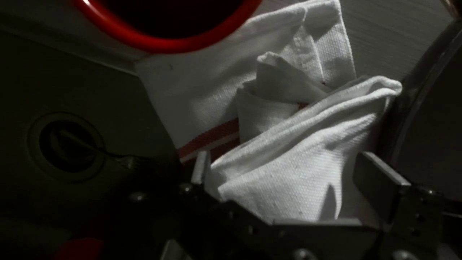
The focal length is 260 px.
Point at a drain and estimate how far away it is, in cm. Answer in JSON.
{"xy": [69, 161], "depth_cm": 41.6}
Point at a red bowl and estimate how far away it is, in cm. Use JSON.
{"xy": [111, 24], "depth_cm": 11.3}
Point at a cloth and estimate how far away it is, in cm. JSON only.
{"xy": [267, 89], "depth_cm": 17.6}
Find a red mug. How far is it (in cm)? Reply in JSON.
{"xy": [157, 42], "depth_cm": 11.2}
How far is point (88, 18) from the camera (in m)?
0.113
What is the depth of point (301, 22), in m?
0.175
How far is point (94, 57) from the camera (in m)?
0.188
